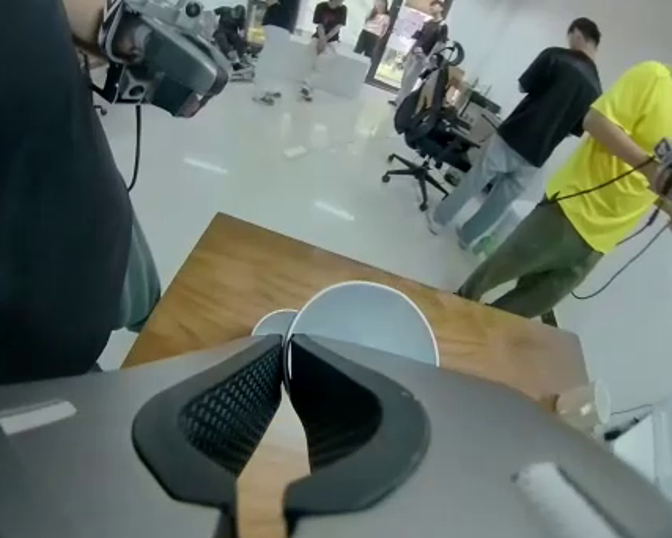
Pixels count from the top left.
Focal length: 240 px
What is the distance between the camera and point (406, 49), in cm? approximately 313.2 cm
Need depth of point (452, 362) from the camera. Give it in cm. approximately 37.9 cm
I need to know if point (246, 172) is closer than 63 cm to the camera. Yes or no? no
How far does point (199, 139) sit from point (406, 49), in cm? approximately 414.1 cm
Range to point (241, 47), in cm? approximately 258.2 cm
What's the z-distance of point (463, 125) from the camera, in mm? approximately 1668 mm
